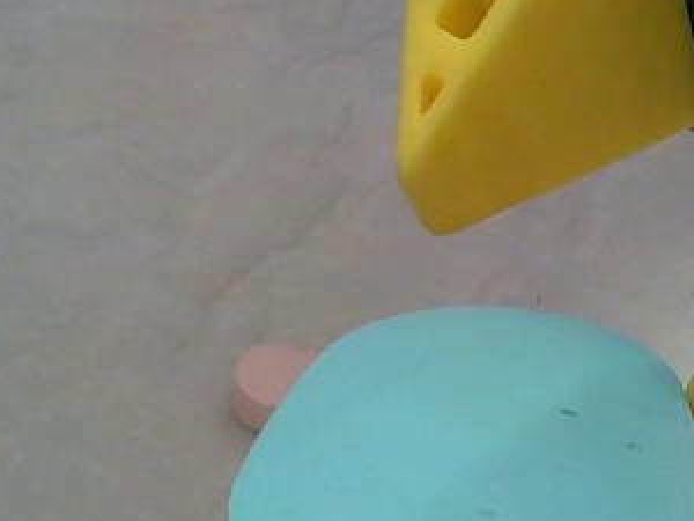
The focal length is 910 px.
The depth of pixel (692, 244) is 0.61 m.
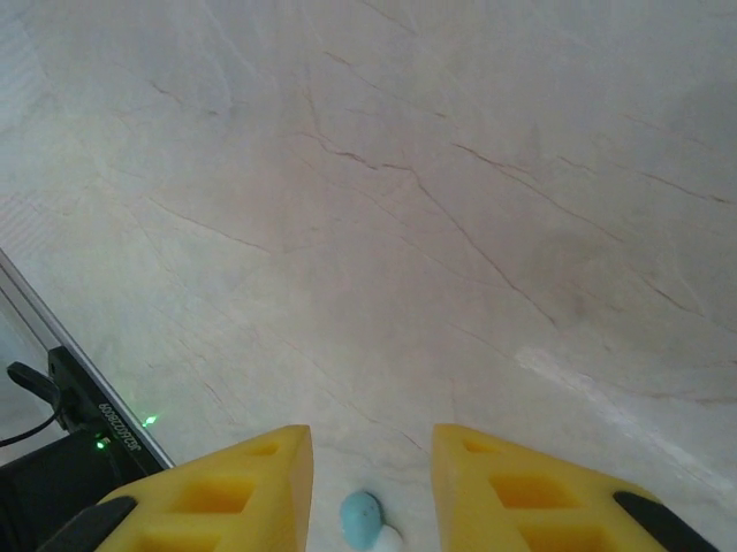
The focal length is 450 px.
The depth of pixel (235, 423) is 0.23 m.
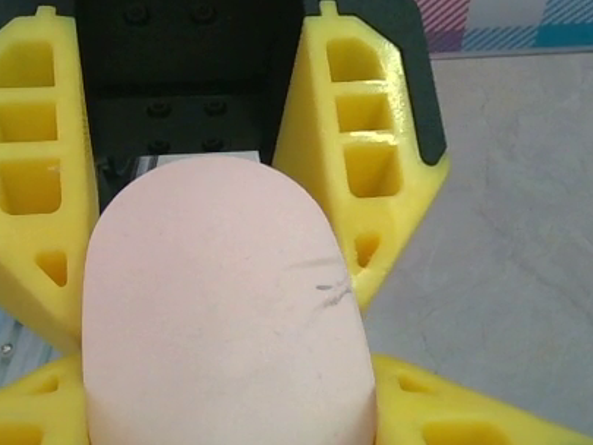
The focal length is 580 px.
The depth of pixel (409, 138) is 0.11 m.
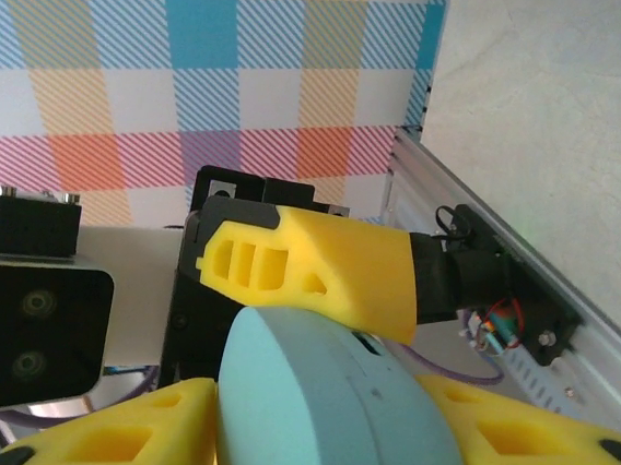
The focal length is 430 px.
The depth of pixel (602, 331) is 0.34 m.
